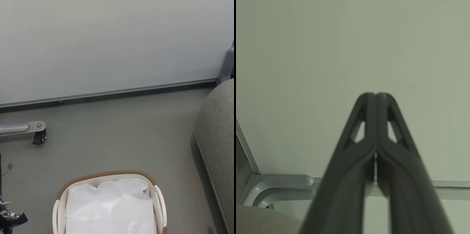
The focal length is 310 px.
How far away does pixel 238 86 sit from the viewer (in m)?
0.722

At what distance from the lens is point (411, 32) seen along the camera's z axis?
58.0 cm

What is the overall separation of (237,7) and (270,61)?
128 mm

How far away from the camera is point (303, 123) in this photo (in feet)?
2.538

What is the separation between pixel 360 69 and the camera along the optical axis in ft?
2.135

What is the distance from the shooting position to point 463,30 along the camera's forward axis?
562mm

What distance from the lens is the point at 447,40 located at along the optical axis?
0.580 m

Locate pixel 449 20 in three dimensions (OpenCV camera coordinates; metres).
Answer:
(0.179, -0.178, 0.554)

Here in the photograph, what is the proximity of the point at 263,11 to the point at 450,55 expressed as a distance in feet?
1.234

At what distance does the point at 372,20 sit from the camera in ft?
1.887

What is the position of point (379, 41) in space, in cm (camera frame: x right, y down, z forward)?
(5.3, -14.9, 60.2)

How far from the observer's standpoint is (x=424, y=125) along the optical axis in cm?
72.9

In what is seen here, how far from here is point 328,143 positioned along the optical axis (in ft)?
2.645

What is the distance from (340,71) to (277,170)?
395mm

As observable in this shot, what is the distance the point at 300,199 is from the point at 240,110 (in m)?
0.334

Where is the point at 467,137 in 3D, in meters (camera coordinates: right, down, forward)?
(0.274, 0.048, 0.735)

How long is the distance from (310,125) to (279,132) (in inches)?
3.55
